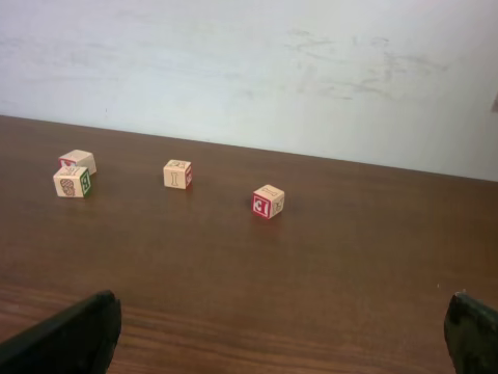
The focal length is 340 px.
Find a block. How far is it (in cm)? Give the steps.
Location: (73, 176)
Opposite edges: (72, 166), (72, 196)
Span in the image = 196 - 166 = 30 px
Physical span ≈ 3.8 cm
Distance from the camera = focal length * physical span / span in the image = 340 * 3.8 / 30 = 43.1 cm
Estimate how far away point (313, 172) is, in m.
0.57
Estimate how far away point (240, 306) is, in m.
0.31
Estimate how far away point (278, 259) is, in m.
0.37
